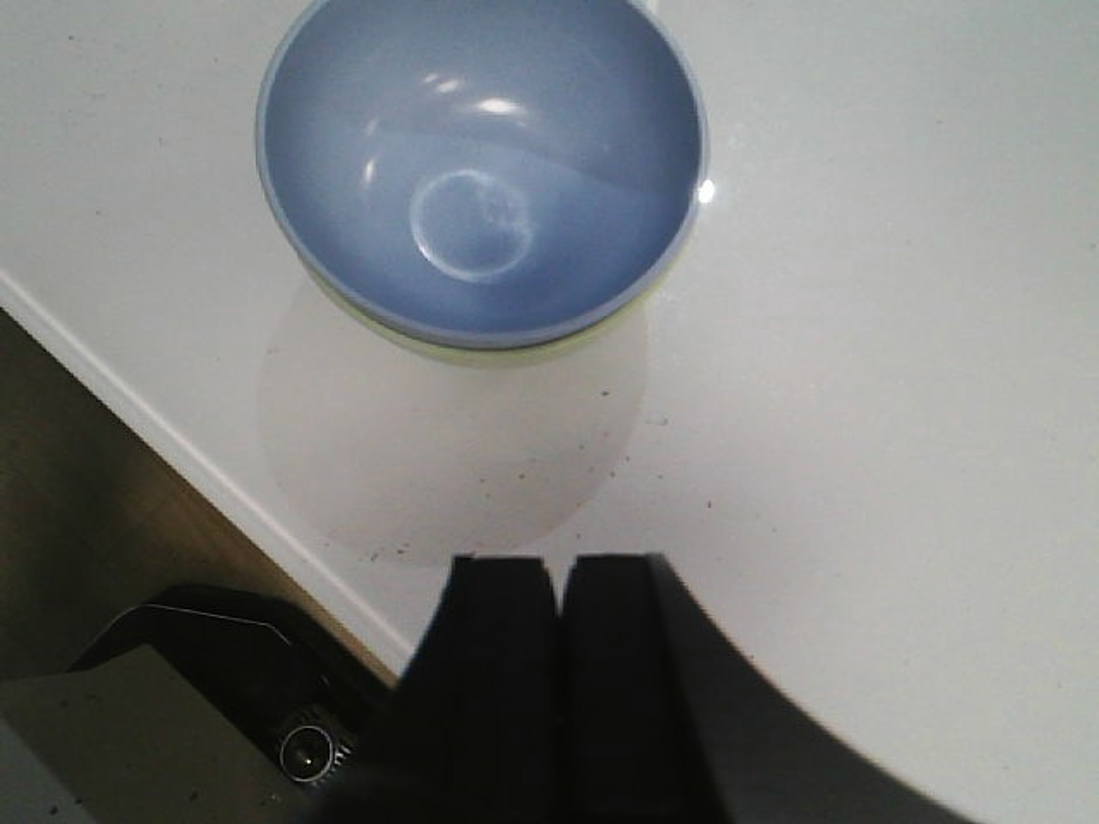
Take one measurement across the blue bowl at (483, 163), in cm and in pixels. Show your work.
Physical span: about 13.2 cm
Opposite edges: (260, 174), (699, 174)
Span in pixels = 699 - 260 = 439 px
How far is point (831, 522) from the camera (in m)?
0.293
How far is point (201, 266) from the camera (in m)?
0.321
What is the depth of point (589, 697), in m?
0.088
